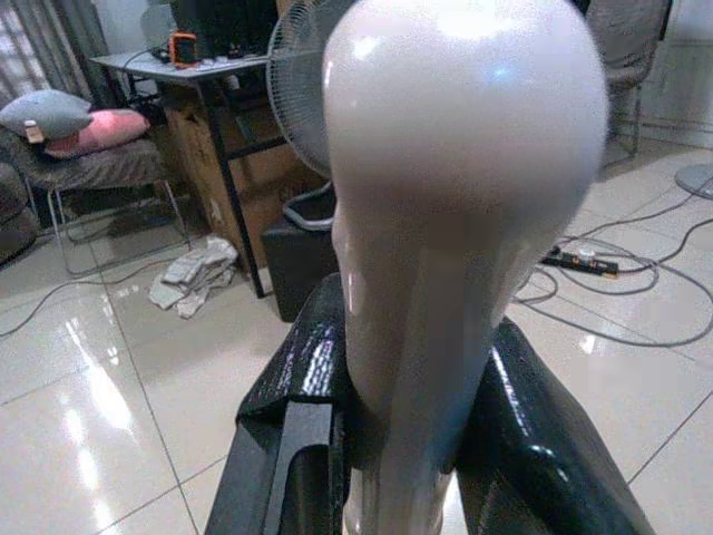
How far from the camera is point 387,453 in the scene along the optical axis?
0.224ft

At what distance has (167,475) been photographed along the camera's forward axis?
88.5 cm

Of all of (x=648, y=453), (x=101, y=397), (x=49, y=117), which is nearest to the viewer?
(x=648, y=453)

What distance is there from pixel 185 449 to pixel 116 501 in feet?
0.469

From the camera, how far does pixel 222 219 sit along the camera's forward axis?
144.5cm

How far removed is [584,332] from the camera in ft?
3.553

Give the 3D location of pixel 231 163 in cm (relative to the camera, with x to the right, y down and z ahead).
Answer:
(-36.1, -30.1, 127.9)

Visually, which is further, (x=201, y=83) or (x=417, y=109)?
(x=201, y=83)

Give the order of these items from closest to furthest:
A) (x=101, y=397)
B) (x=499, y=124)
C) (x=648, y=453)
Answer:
(x=499, y=124), (x=648, y=453), (x=101, y=397)

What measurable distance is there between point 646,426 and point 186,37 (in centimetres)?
134.9

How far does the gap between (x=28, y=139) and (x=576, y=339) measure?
1606 mm

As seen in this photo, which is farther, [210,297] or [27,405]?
[210,297]

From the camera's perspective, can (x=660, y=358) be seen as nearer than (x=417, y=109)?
No

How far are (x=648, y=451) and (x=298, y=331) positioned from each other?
0.994 m

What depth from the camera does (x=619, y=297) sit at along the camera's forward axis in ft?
3.845

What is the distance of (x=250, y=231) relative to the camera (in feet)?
4.560

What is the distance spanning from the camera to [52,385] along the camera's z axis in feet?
3.639

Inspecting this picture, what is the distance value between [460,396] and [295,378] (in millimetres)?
22

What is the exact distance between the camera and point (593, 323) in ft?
3.624

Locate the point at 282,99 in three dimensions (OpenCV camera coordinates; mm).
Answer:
(-154, -342, 910)

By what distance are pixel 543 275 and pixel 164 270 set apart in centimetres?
118.7

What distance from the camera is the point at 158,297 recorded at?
1.362 metres

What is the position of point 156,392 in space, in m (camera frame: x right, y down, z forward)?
(-0.473, 0.287, 1.058)
